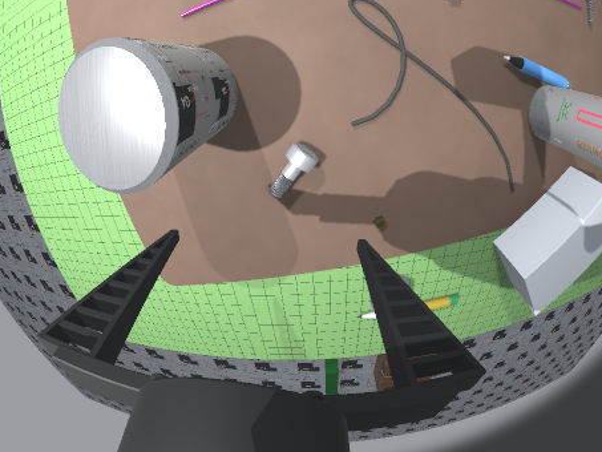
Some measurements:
Relative to my gripper, is the can @ 589,133 on the left or the right?
[A] right [B] left
Answer:
[A] right
Relative to my gripper, is the marker @ 540,72 on the left or the right?
[A] right [B] left
Answer:
[A] right
Relative to my gripper, is the can @ 141,109 on the left or the right?
[A] left [B] right
Answer:
[A] left
